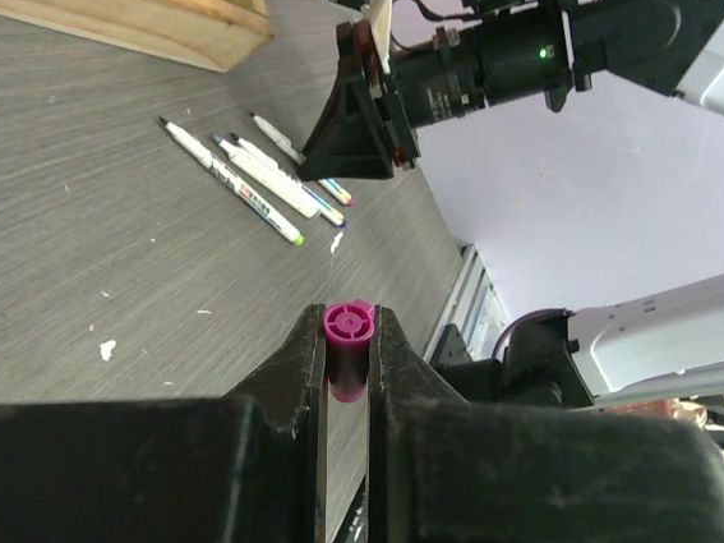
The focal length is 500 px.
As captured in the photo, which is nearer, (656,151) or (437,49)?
(437,49)

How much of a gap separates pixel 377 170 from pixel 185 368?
21.3 cm

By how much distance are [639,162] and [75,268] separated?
651 millimetres

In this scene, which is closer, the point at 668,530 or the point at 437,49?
the point at 668,530

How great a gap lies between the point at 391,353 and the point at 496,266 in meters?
0.697

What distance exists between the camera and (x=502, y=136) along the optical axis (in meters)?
0.683

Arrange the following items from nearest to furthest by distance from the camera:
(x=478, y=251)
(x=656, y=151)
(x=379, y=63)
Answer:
(x=379, y=63) < (x=656, y=151) < (x=478, y=251)

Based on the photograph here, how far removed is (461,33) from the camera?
0.332 m

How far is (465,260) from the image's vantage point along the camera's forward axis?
72.3 centimetres

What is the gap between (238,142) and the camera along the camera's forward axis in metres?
0.357

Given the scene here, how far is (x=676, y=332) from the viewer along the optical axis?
0.388 meters

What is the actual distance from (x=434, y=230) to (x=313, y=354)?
0.565m

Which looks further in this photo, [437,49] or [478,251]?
[478,251]

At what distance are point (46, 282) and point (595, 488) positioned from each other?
0.807ft

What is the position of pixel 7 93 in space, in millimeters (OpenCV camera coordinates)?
(-168, -84, 229)

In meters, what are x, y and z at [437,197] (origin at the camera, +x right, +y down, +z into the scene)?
(0.113, -0.111, 0.754)

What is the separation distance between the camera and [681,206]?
0.644 m

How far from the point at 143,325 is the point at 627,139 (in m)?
0.617

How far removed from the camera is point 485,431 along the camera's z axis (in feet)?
0.112

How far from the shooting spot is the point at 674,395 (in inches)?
16.69

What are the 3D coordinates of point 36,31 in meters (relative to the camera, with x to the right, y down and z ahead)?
(-0.168, -0.124, 0.250)

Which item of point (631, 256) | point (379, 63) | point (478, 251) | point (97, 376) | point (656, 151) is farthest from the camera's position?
point (478, 251)

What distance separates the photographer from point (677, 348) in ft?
1.290
